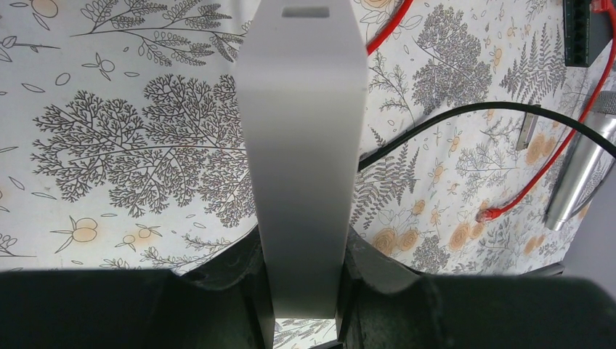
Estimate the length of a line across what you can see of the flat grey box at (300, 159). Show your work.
Physical span ≈ 2.3 cm
Edge pixels: (248, 159), (357, 159)
Span in the image = 357 - 248 = 109 px
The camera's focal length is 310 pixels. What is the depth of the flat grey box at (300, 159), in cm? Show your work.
Depth = focal length × physical span / span in the image = 310 × 2.3 / 109 = 6.5 cm
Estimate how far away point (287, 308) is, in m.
0.111
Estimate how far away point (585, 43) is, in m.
0.363
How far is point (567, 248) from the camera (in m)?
0.700
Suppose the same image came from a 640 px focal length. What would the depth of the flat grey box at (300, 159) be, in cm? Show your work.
Depth = focal length × physical span / span in the image = 640 × 2.3 / 109 = 13.5 cm
